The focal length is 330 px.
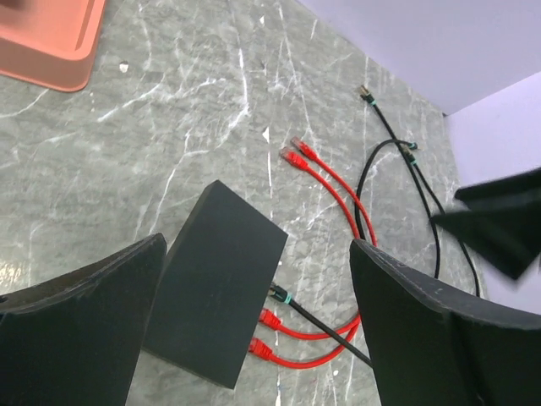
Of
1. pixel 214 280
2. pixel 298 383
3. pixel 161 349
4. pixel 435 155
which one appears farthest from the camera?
pixel 435 155

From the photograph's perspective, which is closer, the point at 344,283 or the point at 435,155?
the point at 344,283

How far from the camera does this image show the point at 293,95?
1.574 feet

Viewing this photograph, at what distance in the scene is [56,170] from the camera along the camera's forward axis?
258 millimetres

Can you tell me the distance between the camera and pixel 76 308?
0.083m

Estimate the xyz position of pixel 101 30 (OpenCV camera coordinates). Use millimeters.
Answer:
(-163, -171, 319)

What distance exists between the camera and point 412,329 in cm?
8.3

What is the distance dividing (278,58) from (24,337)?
0.486 metres

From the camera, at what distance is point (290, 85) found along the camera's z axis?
1.582 ft

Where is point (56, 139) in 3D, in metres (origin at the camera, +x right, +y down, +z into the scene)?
(-0.172, -0.053, 0.265)

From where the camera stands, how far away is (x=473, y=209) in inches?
10.44

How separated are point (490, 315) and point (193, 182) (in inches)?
11.71

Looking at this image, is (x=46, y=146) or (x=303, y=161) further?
(x=303, y=161)

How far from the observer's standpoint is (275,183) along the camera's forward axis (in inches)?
15.89

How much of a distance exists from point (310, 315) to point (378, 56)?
0.576 m

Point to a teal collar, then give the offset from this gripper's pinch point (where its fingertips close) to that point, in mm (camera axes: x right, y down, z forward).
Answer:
(287, 297), offset (25, 78, 197)

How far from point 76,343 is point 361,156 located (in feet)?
1.700

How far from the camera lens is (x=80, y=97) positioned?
287 mm
